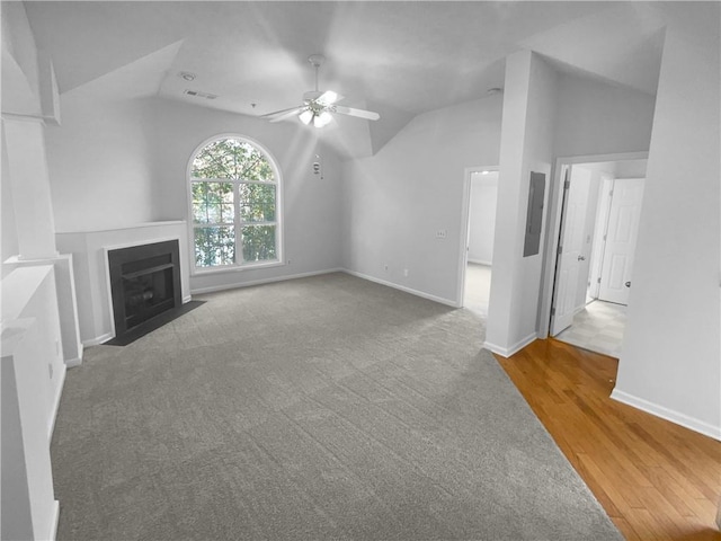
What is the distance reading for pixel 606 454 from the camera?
2.29 meters

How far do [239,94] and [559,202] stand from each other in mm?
4251

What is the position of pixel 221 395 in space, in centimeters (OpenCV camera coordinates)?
(-112, 100, 288)

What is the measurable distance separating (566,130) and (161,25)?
3.95 metres

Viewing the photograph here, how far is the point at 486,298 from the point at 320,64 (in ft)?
13.5

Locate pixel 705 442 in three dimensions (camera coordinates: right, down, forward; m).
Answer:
(2.34, 1.17, 2.43)

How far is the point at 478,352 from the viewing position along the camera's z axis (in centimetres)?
375

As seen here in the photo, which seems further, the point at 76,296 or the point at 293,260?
the point at 293,260

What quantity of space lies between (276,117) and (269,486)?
376 centimetres

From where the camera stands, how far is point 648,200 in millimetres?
2633

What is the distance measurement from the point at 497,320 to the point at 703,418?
1643 millimetres

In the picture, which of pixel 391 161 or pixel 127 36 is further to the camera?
pixel 391 161

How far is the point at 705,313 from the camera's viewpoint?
2447mm

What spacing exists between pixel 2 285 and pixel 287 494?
2.40 meters

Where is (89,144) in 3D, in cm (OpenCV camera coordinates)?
(-315, -146, 416)

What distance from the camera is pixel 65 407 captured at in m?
2.66

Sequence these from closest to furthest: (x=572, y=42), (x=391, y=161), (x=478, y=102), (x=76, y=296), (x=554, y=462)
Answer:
(x=554, y=462), (x=572, y=42), (x=76, y=296), (x=478, y=102), (x=391, y=161)

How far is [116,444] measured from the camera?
7.47 feet

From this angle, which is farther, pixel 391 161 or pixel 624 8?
pixel 391 161

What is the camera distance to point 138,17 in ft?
9.52

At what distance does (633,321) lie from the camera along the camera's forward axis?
2775 mm

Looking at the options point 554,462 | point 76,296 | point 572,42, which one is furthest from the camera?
point 76,296

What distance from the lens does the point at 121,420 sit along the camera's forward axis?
2.52 meters
